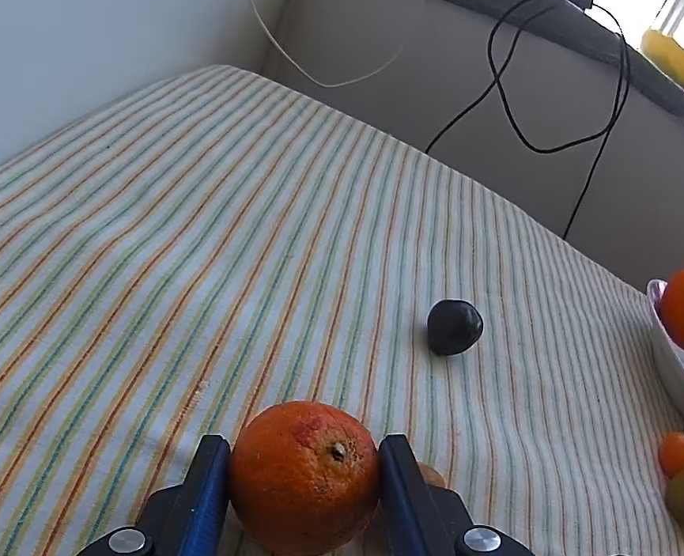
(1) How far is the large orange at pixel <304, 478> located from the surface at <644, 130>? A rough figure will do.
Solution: 0.57 m
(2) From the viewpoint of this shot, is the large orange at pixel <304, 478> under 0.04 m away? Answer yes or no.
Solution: No
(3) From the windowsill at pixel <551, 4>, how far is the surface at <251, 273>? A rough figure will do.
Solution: 0.46 m
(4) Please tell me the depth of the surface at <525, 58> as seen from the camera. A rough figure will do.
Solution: 0.46 m
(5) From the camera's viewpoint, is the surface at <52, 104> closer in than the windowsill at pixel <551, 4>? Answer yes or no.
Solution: Yes
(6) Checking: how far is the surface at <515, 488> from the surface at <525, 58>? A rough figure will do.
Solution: 0.46 m
